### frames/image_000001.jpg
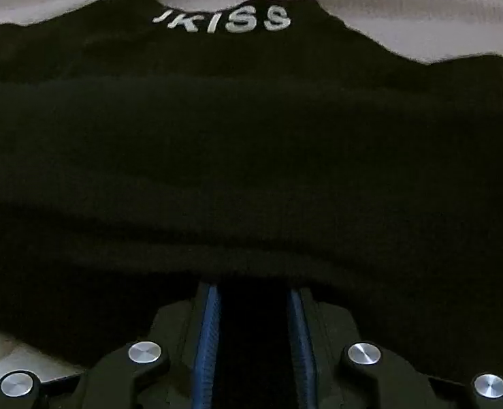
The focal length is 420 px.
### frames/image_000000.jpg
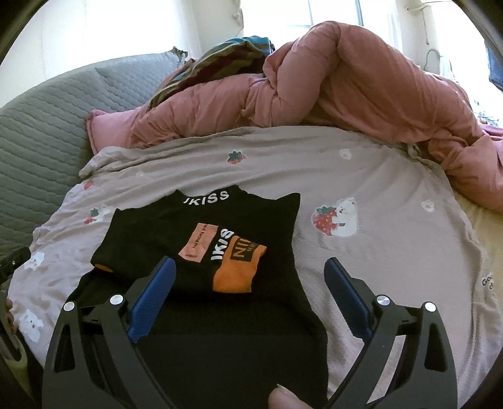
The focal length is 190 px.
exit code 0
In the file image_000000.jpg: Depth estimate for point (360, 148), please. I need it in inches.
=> ~17 inches.
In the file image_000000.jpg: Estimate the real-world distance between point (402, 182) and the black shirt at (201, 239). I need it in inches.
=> ~17 inches.
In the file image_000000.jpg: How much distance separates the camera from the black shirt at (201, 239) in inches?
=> ~11 inches.
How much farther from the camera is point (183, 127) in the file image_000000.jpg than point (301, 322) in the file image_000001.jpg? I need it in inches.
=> 18 inches.
